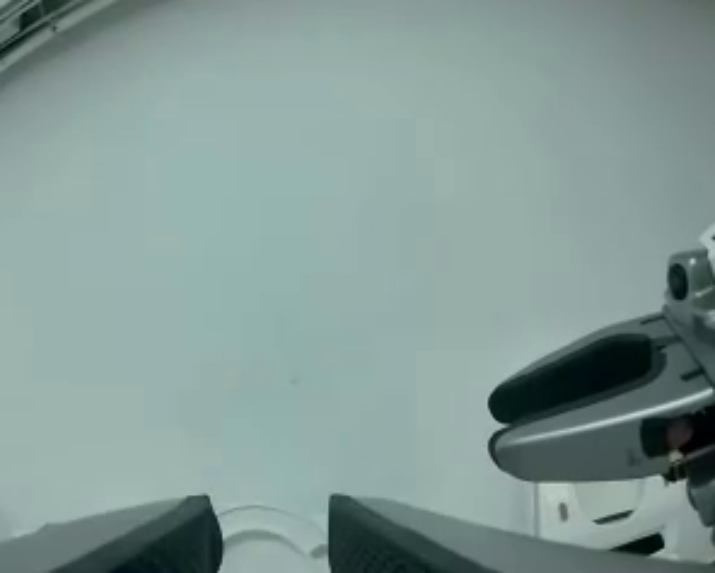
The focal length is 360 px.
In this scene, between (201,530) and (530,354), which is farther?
(530,354)

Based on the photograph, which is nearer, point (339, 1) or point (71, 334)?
point (71, 334)

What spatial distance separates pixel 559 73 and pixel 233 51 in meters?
1.074

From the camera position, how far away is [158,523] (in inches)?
3.00

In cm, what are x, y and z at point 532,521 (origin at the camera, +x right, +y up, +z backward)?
(42.9, -52.3, -74.5)

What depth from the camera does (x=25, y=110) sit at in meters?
1.019

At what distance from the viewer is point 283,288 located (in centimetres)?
96.4

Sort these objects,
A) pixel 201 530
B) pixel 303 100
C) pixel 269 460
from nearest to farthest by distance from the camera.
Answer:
pixel 201 530 → pixel 269 460 → pixel 303 100

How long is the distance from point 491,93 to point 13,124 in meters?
1.776

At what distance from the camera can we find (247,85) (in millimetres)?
1050

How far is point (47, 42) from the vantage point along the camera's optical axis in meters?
1.067

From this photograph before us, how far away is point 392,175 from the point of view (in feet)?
3.363

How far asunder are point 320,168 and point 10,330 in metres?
1.188

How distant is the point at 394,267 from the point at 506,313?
32.2cm

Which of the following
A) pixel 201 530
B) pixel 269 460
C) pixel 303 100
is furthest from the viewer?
pixel 303 100

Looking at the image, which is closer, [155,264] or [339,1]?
[155,264]

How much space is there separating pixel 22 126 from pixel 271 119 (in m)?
1.047

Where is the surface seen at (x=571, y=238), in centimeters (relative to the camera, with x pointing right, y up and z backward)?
(61.4, 14.1, -102.4)

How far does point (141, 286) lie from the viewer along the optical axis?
94.2 cm

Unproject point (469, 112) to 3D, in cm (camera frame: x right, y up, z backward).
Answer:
(34.9, 51.6, -106.8)

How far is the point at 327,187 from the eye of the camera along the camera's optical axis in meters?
1.011

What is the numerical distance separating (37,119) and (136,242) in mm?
773

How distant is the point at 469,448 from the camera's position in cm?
92.8
